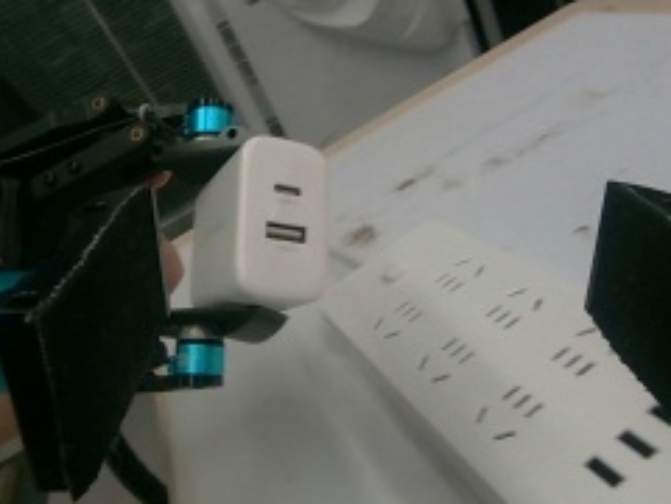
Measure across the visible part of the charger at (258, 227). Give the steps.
True span ~ 5.0 cm
Edge pixels: (256, 303), (262, 135)
Span in the image = sqrt((262 - 256)**2 + (303 - 135)**2) = 168 px
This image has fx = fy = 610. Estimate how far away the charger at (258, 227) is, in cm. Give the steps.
Depth = focal length * true span / span in the image = 610 * 5.0 / 168 = 18.2 cm
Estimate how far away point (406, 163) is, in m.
0.510
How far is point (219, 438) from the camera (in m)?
0.331
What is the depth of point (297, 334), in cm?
37.8
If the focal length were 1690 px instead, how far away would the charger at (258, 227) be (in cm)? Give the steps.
Depth = focal length * true span / span in the image = 1690 * 5.0 / 168 = 50.3 cm
